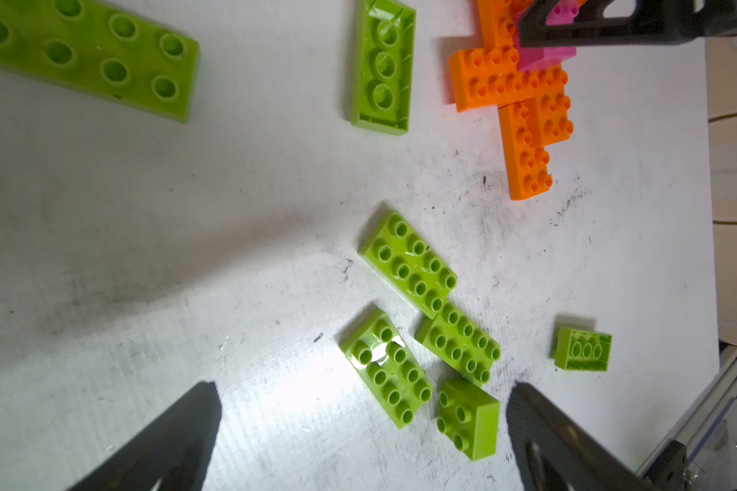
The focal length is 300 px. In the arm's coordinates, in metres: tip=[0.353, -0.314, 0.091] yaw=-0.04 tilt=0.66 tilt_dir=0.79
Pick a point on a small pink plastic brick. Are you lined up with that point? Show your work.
Small pink plastic brick: at (535, 57)
Going straight down, the gripper lands at: (301, 331)
Gap right in the image ≈ 0.139 m
Gap up in the image ≈ 0.153 m
Image right, in the arm's axes = (cos(yaw), sin(yaw)) = (cos(-0.04), sin(-0.04)) = (0.999, -0.040)
Image up, in the arm's axes = (-sin(yaw), cos(yaw)) = (0.040, 0.999)
Move = gap right · image right + gap up · image up = 0.139 · (0.999, -0.040) + 0.153 · (0.040, 0.999) = (0.145, 0.147) m
Target = tip + move = (0.353, -0.314) + (0.145, 0.147) = (0.498, -0.167) m
Distance to move = √(0.145² + 0.147²) = 0.206 m
Lined up (within 0.02 m)? 0.206 ≥ 0.02, so no
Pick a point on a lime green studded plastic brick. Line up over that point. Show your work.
Lime green studded plastic brick: at (47, 33)
Going straight down, the gripper lands at: (301, 331)
Gap right in the image ≈ -0.094 m
Gap up in the image ≈ 0.115 m
Image right, in the arm's axes = (cos(yaw), sin(yaw)) = (cos(-0.04), sin(-0.04)) = (0.999, -0.040)
Image up, in the arm's axes = (-sin(yaw), cos(yaw)) = (0.040, 0.999)
Move = gap right · image right + gap up · image up = -0.094 · (0.999, -0.040) + 0.115 · (0.040, 0.999) = (-0.089, 0.119) m
Target = tip + move = (0.353, -0.314) + (-0.089, 0.119) = (0.264, -0.195) m
Distance to move = √((-0.089)² + 0.119²) = 0.149 m
Lined up before the move (within 0.02 m)? 0.149 ≥ 0.02, so no
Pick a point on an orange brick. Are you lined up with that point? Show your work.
Orange brick: at (526, 157)
Going straight down, the gripper lands at: (301, 331)
Gap right in the image ≈ 0.153 m
Gap up in the image ≈ 0.098 m
Image right, in the arm's axes = (cos(yaw), sin(yaw)) = (cos(-0.04), sin(-0.04)) = (0.999, -0.040)
Image up, in the arm's axes = (-sin(yaw), cos(yaw)) = (0.040, 0.999)
Move = gap right · image right + gap up · image up = 0.153 · (0.999, -0.040) + 0.098 · (0.040, 0.999) = (0.157, 0.092) m
Target = tip + move = (0.353, -0.314) + (0.157, 0.092) = (0.510, -0.222) m
Distance to move = √(0.157² + 0.092²) = 0.182 m
Lined up (within 0.02 m)? 0.182 ≥ 0.02, so no
